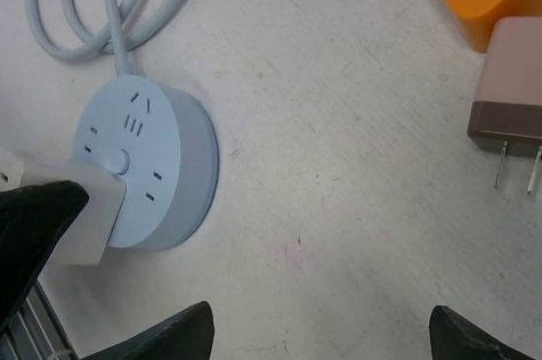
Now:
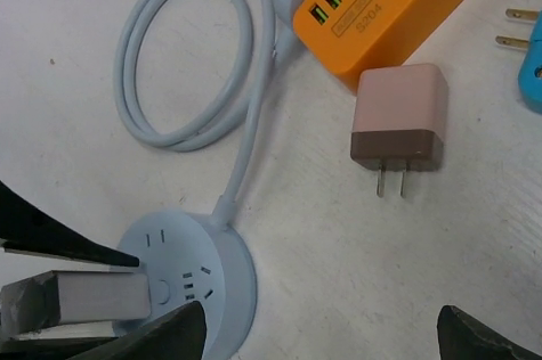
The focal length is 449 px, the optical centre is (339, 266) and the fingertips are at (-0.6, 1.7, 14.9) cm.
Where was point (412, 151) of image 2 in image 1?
out of view
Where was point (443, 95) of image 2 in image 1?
out of view
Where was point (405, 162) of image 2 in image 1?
[540, 148]
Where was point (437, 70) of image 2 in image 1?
out of view
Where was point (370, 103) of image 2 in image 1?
[505, 63]
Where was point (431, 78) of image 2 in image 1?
out of view
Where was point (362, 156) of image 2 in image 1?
[483, 134]
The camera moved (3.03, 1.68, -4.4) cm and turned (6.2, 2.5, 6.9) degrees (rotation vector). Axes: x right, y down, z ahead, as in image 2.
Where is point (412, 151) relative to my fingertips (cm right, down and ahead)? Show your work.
Match in image 1: out of view, so can't triangulate
Depth ≈ 20.4 cm
Right of the camera = (x - centre x) * depth / focal length = (412 - 339) * 20.4 / 449 = 3.3 cm
Down from the camera = (y - centre y) * depth / focal length = (151 - 266) * 20.4 / 449 = -5.2 cm
Offset = (right, down, depth) - fingertips = (3.3, -5.2, 20.4) - (-0.6, 1.7, 14.9) = (3.9, -6.9, 5.5) cm
Is that point where the fingertips would close? no
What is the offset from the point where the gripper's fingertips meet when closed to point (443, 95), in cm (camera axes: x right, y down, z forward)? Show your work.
Match in image 1: out of view, so can't triangulate
Depth ≈ 21.4 cm
Right of the camera = (x - centre x) * depth / focal length = (443 - 339) * 21.4 / 449 = 5.0 cm
Down from the camera = (y - centre y) * depth / focal length = (95 - 266) * 21.4 / 449 = -8.2 cm
Offset = (right, down, depth) - fingertips = (5.0, -8.2, 21.4) - (-0.6, 1.7, 14.9) = (5.6, -9.9, 6.5) cm
Is that point where the fingertips would close? no
